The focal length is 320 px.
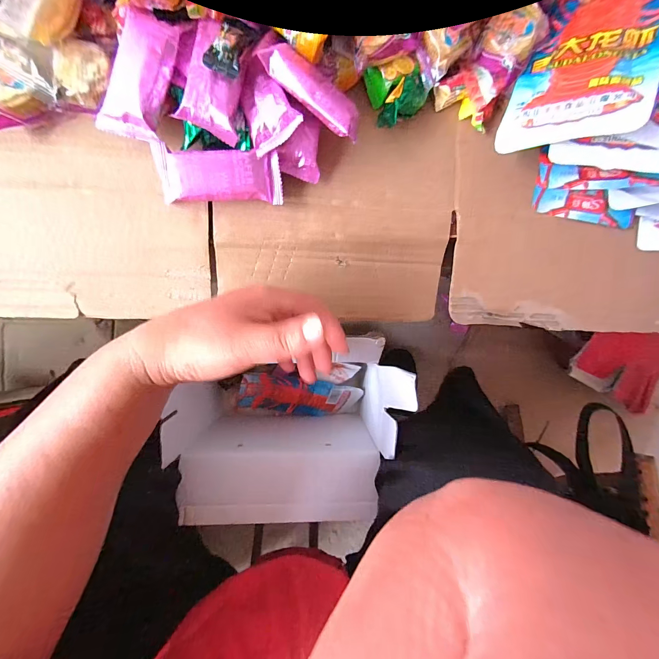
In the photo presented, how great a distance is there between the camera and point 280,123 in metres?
0.243

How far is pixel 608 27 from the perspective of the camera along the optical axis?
247 millimetres

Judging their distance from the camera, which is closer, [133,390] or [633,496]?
[133,390]

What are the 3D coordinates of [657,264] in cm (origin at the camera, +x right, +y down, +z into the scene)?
(33.4, -6.7, 32.4)

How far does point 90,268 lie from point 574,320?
0.478 metres

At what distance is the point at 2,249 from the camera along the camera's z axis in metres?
0.272

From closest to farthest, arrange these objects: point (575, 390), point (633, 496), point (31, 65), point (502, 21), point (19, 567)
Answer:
point (19, 567) → point (31, 65) → point (502, 21) → point (633, 496) → point (575, 390)

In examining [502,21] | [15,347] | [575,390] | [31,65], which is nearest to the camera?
[31,65]

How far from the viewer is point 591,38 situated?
0.812 feet

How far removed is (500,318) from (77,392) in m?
0.358

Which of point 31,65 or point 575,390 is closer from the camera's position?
point 31,65

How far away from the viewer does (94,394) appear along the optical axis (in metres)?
0.192

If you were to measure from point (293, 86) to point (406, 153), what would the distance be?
115mm

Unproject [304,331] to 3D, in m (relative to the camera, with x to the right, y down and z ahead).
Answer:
(-0.015, 0.001, 0.191)

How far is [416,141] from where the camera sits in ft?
0.972

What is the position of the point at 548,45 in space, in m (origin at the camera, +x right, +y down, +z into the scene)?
(0.190, -0.246, 0.276)

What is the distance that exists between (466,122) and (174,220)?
0.932 feet

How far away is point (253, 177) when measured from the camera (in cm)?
25.9

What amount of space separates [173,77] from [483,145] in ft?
0.898

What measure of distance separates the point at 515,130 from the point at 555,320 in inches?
7.53

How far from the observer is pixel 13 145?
9.90 inches

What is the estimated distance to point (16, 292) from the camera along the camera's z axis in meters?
0.284

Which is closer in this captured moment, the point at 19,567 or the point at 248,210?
the point at 19,567
